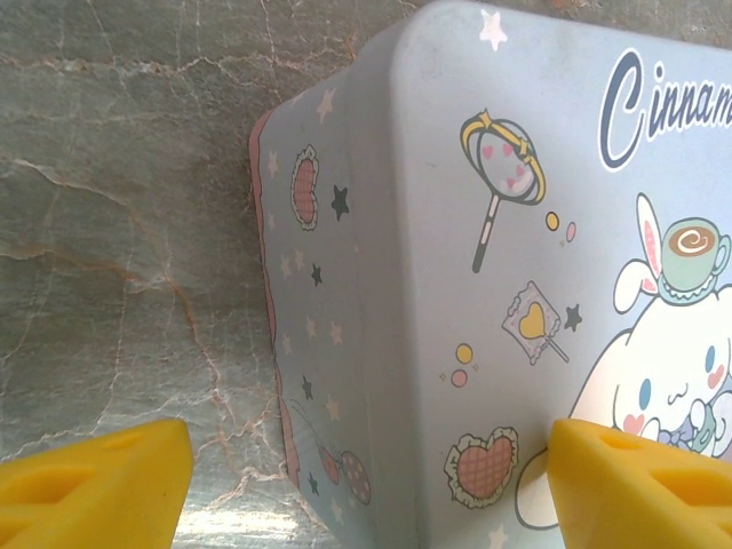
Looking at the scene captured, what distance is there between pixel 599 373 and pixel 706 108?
0.224 feet

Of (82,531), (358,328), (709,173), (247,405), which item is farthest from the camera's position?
(247,405)

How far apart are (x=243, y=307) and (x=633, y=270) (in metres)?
0.101

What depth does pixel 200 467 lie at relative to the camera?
0.425ft

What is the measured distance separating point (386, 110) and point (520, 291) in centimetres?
4.0

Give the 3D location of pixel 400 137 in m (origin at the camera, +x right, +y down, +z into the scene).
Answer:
(0.006, -0.020, 0.065)

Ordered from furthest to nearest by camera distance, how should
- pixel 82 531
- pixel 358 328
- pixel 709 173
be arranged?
pixel 709 173
pixel 358 328
pixel 82 531

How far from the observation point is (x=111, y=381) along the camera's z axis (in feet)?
0.377

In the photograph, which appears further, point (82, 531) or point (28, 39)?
point (28, 39)

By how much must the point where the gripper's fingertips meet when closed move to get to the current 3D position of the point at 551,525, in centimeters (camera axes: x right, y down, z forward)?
(4.0, 1.9, 0.2)

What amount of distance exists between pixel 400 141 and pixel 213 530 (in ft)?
0.420

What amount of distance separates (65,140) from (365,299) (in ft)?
0.270

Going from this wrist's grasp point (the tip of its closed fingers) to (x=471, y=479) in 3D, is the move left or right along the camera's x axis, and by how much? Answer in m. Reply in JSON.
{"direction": "right", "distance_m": 0.019}

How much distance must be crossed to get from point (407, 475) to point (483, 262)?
3.9 cm

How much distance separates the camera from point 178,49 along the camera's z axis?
11.5 cm

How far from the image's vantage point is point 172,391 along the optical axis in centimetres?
12.3

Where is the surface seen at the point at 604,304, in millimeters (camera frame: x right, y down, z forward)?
(52, 6, 95)

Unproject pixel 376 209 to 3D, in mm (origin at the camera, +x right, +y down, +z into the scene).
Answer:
(3, -11, 72)

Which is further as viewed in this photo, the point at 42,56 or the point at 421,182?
the point at 42,56

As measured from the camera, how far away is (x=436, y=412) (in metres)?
0.074

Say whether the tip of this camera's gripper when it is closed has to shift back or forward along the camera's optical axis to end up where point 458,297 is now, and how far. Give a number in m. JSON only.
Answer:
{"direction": "back", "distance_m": 0.020}

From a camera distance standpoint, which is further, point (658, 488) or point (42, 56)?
point (42, 56)

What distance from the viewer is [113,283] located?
113 millimetres

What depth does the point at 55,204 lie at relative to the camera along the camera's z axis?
0.343 feet

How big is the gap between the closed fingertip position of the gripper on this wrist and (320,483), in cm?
3.2

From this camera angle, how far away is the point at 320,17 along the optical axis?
0.438 feet

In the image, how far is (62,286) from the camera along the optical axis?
107 millimetres
